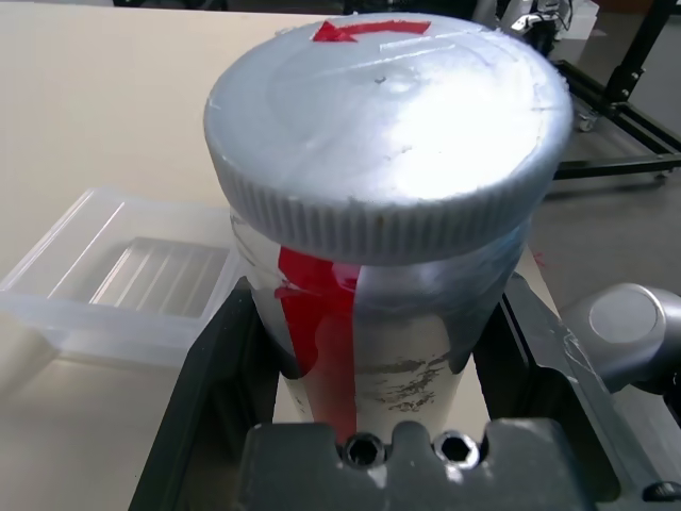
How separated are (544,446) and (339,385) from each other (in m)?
0.04

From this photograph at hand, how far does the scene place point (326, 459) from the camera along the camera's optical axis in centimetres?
6.0

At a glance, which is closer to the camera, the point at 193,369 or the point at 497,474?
the point at 497,474

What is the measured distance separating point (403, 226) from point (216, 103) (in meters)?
0.04

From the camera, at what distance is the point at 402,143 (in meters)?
0.06

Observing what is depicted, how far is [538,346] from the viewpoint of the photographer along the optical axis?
0.08m

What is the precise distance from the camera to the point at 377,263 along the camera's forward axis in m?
0.06

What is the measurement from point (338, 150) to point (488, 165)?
0.82 inches

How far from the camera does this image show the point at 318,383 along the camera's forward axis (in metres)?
0.09

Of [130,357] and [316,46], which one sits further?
[130,357]

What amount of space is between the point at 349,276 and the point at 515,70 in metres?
0.04

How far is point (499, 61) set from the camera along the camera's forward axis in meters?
0.07

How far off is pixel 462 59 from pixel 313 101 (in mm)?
27

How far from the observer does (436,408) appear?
0.10 m

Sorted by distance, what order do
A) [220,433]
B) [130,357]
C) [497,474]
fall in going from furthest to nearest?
[130,357] > [220,433] > [497,474]

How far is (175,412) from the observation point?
0.07 m

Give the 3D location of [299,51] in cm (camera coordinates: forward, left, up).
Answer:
(7.5, 0.8, 3.7)

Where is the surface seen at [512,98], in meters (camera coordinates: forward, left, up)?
(0.065, -0.026, 0.025)

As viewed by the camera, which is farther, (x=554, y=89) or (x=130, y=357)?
(x=130, y=357)

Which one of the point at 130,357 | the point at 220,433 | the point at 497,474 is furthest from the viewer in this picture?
the point at 130,357

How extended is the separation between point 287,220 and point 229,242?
0.738ft

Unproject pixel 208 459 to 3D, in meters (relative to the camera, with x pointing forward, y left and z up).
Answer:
(0.073, 0.024, -0.035)

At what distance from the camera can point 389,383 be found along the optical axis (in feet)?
0.28
